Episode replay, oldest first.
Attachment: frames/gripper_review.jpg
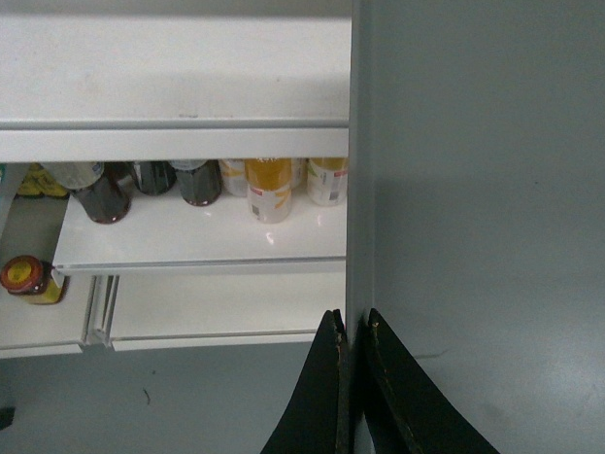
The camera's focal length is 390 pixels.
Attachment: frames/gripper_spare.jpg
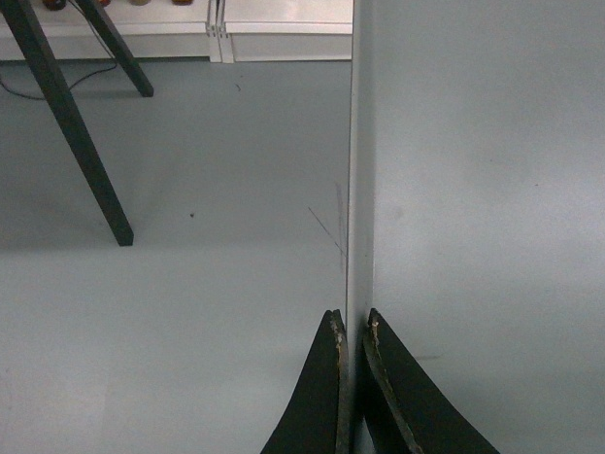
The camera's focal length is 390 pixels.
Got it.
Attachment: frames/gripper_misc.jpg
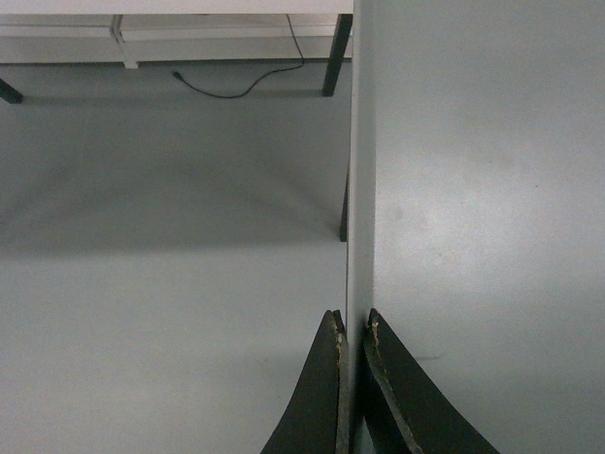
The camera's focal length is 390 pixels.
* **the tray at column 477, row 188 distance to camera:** 12 centimeters
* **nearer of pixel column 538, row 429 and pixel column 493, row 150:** pixel column 538, row 429
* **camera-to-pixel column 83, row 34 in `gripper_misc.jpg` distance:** 121 centimeters
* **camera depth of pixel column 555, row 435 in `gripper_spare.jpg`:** 9 centimeters
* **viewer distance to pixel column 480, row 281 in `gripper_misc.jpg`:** 11 centimeters
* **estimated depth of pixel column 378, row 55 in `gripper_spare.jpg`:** 13 centimeters
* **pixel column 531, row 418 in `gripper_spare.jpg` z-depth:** 10 centimeters
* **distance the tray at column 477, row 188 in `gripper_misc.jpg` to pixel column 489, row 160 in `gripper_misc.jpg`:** 1 centimeter
